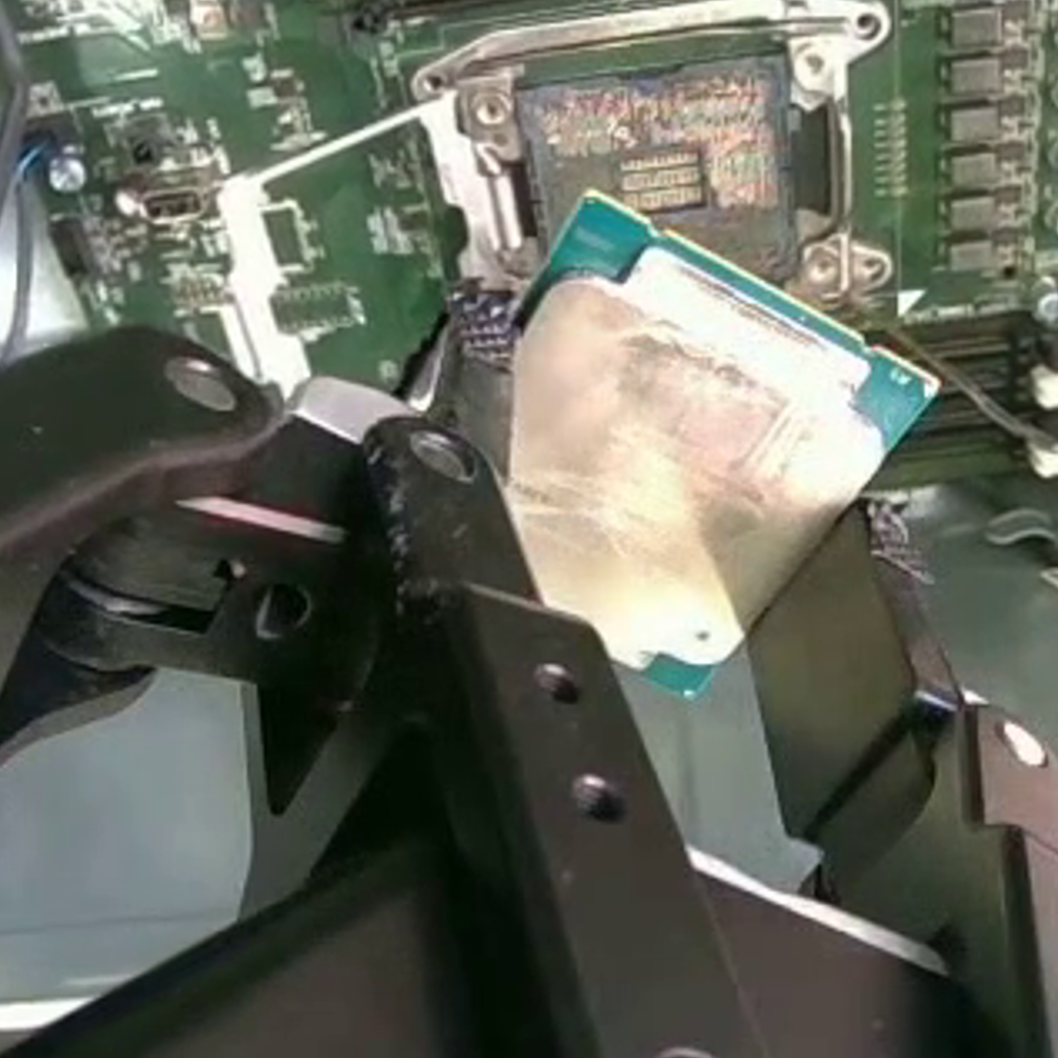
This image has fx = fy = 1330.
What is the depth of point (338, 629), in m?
0.110
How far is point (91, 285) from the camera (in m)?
0.318
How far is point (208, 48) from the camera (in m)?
0.285
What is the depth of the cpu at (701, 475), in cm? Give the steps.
Physical size ≈ 4.0 cm
Endpoints: (509, 369), (816, 539)
Size in pixels = √((816 - 509)² + (539 - 369)²) = 351 px
Depth = focal length · physical size / size in pixels = 1330 · 4.0 / 351 = 15.2 cm
